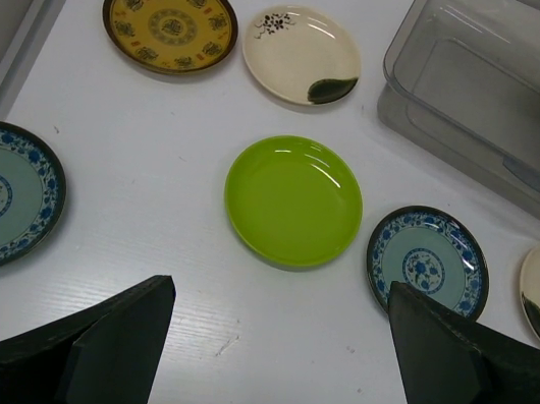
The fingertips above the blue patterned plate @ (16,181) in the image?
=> Nope.
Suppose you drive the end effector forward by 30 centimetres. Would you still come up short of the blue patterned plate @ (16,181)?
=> nope
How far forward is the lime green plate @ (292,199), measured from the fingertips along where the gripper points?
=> Close to 0.233 metres.
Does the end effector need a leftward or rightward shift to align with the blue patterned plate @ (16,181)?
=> I'd say left.
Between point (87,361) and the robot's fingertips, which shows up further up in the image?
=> In the image, the robot's fingertips appear further up.
